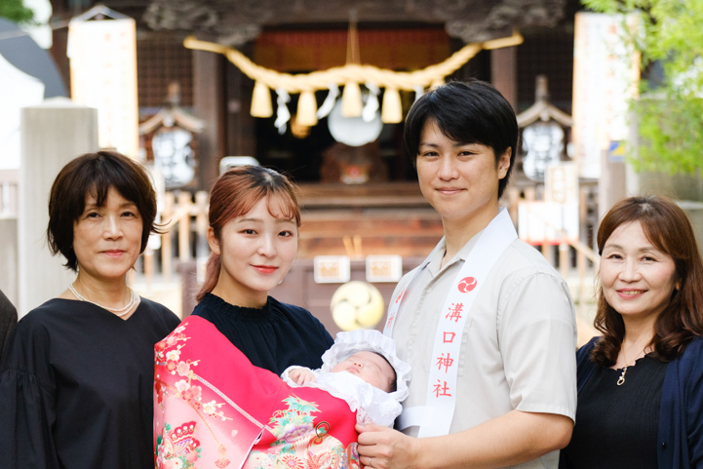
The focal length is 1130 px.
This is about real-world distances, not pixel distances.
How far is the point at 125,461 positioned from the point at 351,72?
11017 millimetres

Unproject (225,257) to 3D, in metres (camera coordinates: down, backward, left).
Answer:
(0.06, -2.85, 0.32)

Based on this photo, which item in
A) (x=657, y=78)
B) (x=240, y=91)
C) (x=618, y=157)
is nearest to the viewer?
(x=618, y=157)

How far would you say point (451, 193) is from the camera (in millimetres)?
2763

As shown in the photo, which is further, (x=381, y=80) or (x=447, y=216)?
(x=381, y=80)

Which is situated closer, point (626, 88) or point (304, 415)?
point (304, 415)

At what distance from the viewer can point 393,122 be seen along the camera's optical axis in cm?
1361

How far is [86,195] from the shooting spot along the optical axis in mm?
2784

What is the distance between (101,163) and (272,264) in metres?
0.50

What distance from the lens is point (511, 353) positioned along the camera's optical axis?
2625 millimetres

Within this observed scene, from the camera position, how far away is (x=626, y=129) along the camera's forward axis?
11.5 m

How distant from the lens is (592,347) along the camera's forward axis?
2.94 metres

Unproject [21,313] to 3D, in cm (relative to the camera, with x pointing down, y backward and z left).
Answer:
(50, -706, 208)

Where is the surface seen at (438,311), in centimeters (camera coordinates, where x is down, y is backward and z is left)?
(19, -279, -21)

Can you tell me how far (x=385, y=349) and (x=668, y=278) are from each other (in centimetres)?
72

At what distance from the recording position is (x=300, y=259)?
12268 mm

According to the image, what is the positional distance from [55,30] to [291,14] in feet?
9.19

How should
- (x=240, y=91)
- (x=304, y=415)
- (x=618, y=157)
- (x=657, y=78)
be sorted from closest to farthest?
(x=304, y=415), (x=618, y=157), (x=657, y=78), (x=240, y=91)

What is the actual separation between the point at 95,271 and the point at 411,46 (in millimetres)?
11914

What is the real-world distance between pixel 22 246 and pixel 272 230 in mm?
4202

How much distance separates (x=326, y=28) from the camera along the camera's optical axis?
14145mm

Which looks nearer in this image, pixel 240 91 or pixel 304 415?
pixel 304 415

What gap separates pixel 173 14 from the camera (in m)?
13.0
